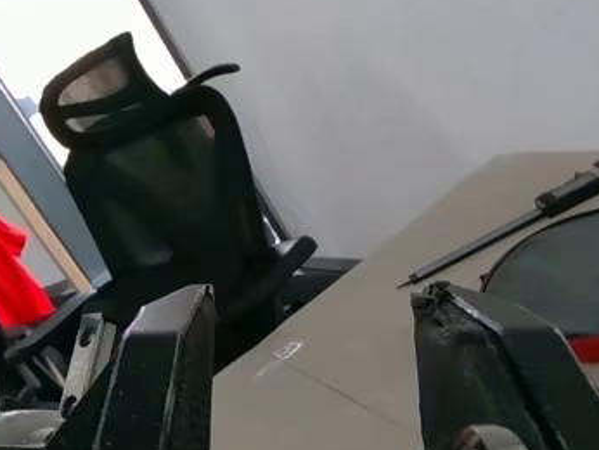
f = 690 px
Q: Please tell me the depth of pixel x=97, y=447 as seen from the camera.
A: roughly 6.1cm
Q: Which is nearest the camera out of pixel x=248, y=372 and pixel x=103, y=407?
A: pixel x=103, y=407
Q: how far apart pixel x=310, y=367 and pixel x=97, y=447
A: roughly 59.2cm
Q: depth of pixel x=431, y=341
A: roughly 8.8cm
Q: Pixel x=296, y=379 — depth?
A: roughly 63.5cm
